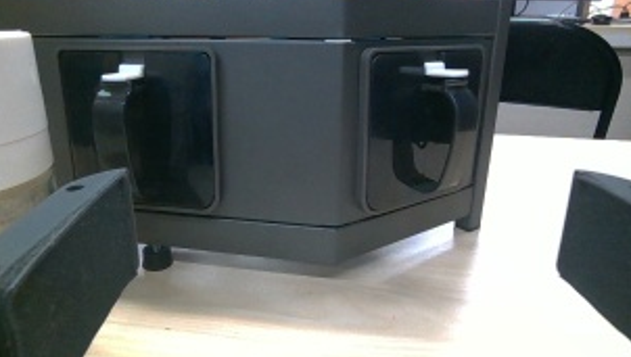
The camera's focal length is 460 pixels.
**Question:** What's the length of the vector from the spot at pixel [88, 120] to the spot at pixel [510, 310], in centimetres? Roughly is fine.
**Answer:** 21 centimetres or so.

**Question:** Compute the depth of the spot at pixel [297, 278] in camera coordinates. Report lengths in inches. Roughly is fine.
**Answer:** Estimated at 9 inches.

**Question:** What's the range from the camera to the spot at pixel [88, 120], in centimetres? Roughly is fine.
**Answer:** Close to 21 centimetres.

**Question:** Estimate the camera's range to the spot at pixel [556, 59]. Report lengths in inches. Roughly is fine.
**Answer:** 34 inches or so.

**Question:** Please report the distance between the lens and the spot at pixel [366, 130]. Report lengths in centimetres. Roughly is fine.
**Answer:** Close to 19 centimetres.

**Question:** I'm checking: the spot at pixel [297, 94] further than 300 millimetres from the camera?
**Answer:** No

